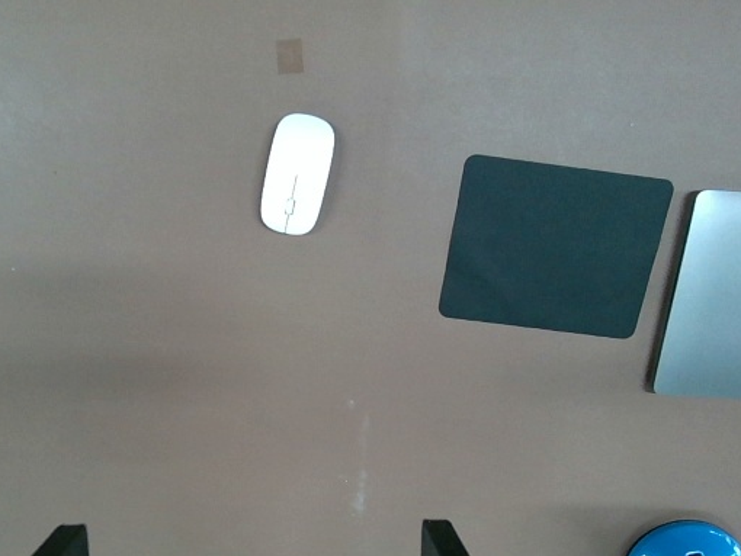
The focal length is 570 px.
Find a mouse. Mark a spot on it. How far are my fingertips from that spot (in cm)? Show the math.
Where the fingertips would meet: at (258, 532), depth ≈ 16.4 cm
Mouse: at (304, 138), depth ≈ 53.0 cm
Forward = object depth - fingertip depth = 53.0 - 16.4 = 36.6 cm
Right of the fingertips ≈ 2.0 cm
Down from the fingertips ≈ -23.3 cm
Straight-line distance = √(forward² + right² + down²) = √(36.6² + 2.0² + (-23.3)²) = 43.4 cm
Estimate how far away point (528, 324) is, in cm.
57.7
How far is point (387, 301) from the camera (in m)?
0.574
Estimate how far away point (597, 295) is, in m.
0.567
